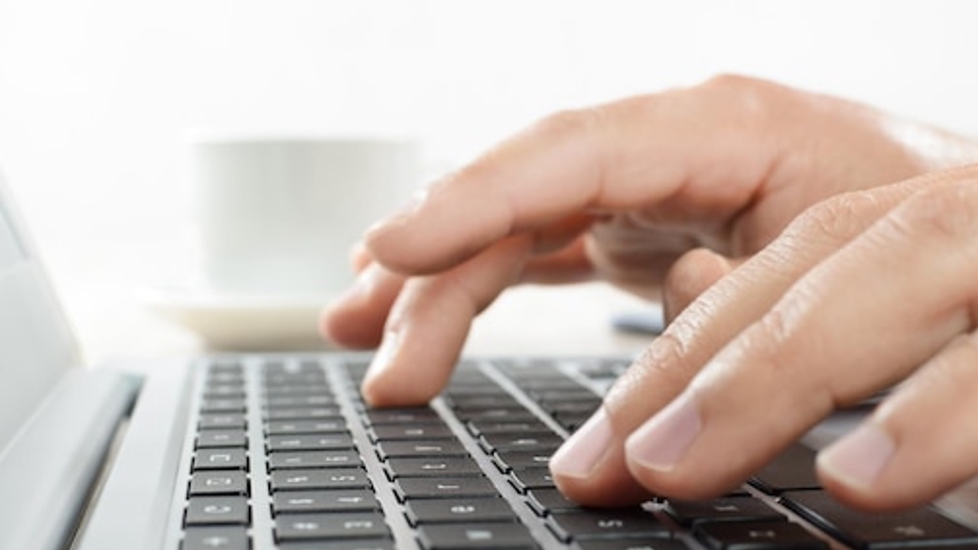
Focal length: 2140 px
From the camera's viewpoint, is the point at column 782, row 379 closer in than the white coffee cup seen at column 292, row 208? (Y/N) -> Y
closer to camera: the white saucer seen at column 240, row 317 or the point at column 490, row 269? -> point at column 490, row 269
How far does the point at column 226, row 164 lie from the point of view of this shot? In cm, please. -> 73.3
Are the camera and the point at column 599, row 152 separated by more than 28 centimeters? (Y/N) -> Y
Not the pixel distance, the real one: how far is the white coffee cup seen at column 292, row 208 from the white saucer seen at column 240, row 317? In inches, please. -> 2.3
